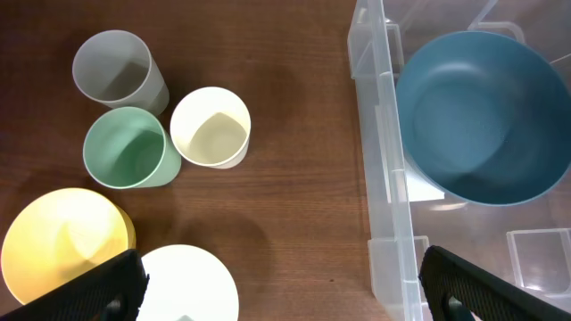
Question: left or right of the jaws: the green cup
Answer: Looks like left.

Question: If the gripper moves 11 cm in the direction it points, is it still short of the green cup, or not? (Y/N)
Answer: Y

Question: Would you say the blue bowl seen at column 484, row 99 is less than 90 cm from the gripper's fingertips? (Y/N)
Answer: Y

Question: Approach-axis distance from fingertips to the yellow bowl seen at column 72, row 230, please. Give it in centimetres. A rough figure will do.
Answer: 19 cm.

Question: Say whether the arm needs to shift left or right to align with the yellow bowl seen at column 72, row 230.
Answer: For the yellow bowl seen at column 72, row 230, it's left.

